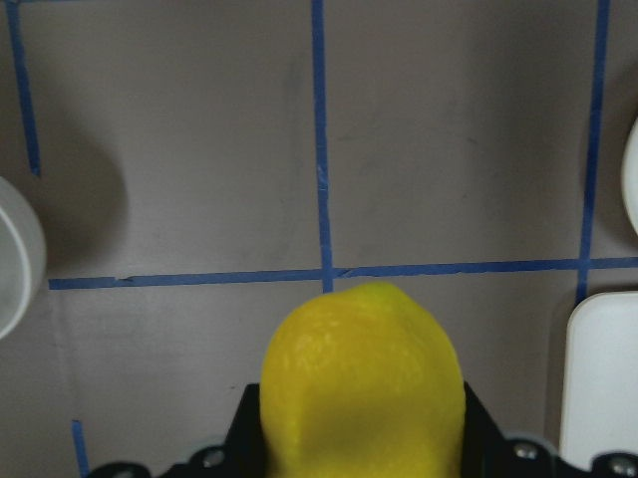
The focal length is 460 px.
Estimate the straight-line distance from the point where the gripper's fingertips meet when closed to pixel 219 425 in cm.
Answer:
33.3

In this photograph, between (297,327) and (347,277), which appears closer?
(297,327)

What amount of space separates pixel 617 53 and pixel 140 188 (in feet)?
1.37

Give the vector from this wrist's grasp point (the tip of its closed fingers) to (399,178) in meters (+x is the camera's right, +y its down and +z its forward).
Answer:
(0.056, -0.110, 0.243)

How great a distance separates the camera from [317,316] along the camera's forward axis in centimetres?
13.9

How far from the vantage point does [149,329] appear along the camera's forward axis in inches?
16.74

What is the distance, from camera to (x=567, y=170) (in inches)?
15.98

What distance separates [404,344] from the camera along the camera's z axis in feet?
0.45

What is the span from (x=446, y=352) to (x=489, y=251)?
29.9 cm

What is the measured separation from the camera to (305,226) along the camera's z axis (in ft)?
1.34

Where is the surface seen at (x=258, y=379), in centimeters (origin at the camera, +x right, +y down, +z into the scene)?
(-5.9, 13.4, 43.9)

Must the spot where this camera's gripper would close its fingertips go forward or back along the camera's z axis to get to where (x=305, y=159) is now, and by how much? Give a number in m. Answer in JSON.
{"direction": "forward", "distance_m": 0.237}

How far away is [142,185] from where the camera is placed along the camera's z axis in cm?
39.7

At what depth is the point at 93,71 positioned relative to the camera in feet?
1.23

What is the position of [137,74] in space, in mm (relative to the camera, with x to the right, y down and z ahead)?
(-150, -134, 377)

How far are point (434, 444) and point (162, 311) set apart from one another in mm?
341

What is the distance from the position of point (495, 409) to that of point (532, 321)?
96 millimetres

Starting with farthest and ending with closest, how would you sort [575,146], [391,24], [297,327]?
1. [575,146]
2. [391,24]
3. [297,327]

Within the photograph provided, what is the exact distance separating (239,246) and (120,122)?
0.467ft

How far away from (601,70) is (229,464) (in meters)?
0.43

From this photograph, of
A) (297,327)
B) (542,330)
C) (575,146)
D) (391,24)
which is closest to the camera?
(297,327)

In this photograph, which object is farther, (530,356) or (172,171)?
(530,356)

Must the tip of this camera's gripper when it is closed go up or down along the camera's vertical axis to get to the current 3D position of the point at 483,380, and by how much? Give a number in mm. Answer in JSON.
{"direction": "down", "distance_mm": 80}

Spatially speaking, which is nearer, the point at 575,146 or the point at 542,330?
the point at 575,146

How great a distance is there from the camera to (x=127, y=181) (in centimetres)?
39.6

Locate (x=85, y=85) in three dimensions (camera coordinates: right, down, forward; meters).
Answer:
(-0.192, -0.126, 0.377)

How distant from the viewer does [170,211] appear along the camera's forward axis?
15.84 inches
